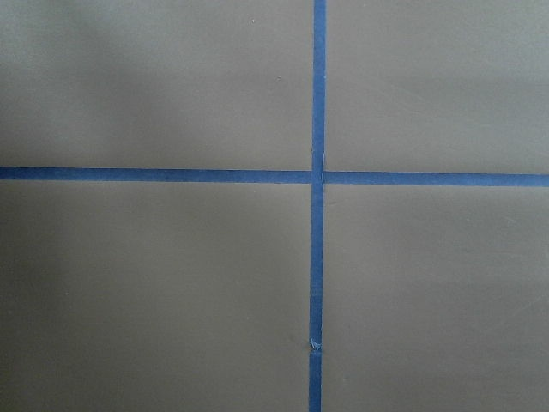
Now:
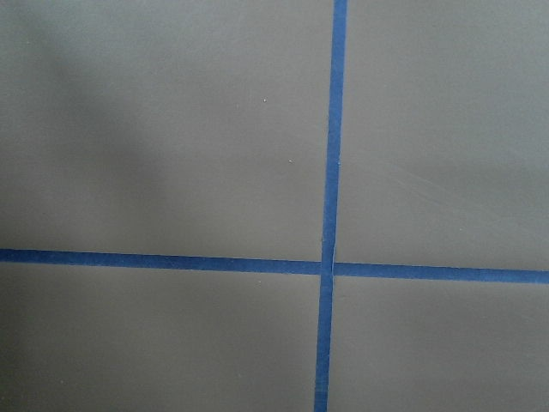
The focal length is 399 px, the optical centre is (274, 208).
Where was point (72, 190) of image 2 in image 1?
[75, 109]
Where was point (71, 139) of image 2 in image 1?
[74, 62]
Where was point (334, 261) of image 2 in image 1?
[324, 170]
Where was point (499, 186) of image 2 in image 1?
[476, 95]
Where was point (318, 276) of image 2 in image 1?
[309, 185]
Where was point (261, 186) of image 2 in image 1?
[252, 101]
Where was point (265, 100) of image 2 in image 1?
[254, 21]
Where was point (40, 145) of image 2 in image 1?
[45, 68]
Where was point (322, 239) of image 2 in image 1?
[312, 150]
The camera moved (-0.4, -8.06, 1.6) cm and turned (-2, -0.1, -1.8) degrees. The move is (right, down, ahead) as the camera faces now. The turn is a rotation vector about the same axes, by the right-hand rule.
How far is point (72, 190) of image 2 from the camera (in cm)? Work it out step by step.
In image 1: (75, 109)
Lens distortion: small
Without the rotation = (75, 109) rotated by (2, 0.1, 1.8) degrees = (77, 88)
Disparity in y = 88 - 190 = -102 px
Pixels from centre = 88 - 208 = -120 px
Depth = (focal length × move down - pixels from centre × move ahead) / disparity = (399 × (-8.06) - (-120) × 1.6) / (-102) = (-3215.94 - (-192)) / (-102) = -3023.94 / (-102) = 29.6 cm
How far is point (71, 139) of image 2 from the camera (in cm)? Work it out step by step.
In image 1: (74, 62)
Lens distortion: small
Without the rotation = (74, 62) rotated by (2, 0.1, 1.8) degrees = (77, 40)
Disparity in y = 40 - 139 = -99 px
Pixels from centre = 40 - 208 = -168 px
Depth = (focal length × move down - pixels from centre × move ahead) / disparity = (399 × (-8.06) - (-168) × 1.6) / (-99) = (-3215.94 - (-268.8)) / (-99) = -2947.14 / (-99) = 29.8 cm
